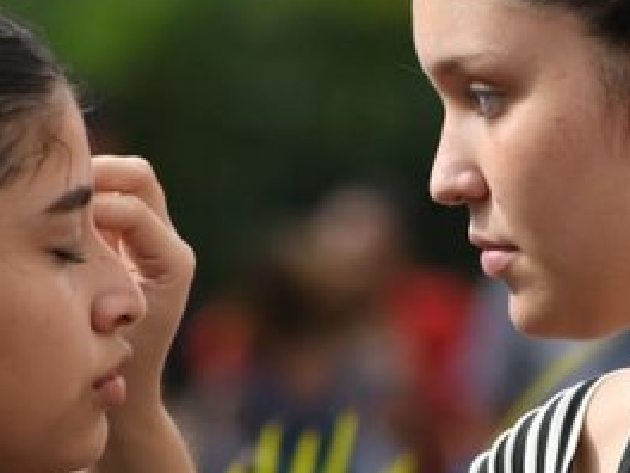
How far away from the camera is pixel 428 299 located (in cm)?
1947

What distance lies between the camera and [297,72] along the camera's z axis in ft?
93.1

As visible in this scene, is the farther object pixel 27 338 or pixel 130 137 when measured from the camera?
pixel 130 137

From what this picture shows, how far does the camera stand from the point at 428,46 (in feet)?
15.8

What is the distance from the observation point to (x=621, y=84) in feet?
15.4

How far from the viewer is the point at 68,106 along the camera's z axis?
4.73 m

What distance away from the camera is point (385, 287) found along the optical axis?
66.6 ft

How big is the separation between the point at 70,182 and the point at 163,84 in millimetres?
23814

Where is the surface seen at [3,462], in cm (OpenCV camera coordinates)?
(-25, 18, 467)

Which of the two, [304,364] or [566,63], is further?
[304,364]

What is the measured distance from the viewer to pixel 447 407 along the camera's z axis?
54.0 ft

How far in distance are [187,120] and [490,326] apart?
32.5ft

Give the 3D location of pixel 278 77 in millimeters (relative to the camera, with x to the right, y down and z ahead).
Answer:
(-179, -767, 28365)

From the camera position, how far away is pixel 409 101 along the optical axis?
29.1 metres

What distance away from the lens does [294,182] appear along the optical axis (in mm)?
32229

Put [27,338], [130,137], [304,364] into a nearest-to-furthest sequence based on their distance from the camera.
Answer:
1. [27,338]
2. [304,364]
3. [130,137]

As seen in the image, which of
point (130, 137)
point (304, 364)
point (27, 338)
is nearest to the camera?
point (27, 338)

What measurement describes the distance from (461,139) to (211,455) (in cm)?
1149

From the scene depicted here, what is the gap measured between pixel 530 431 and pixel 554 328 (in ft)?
2.07

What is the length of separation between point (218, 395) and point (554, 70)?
14410 mm

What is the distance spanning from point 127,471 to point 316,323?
40.5 ft

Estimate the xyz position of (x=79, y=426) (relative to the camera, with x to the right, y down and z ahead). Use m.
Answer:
(-0.19, 0.15, 4.71)

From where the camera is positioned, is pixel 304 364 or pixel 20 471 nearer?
pixel 20 471
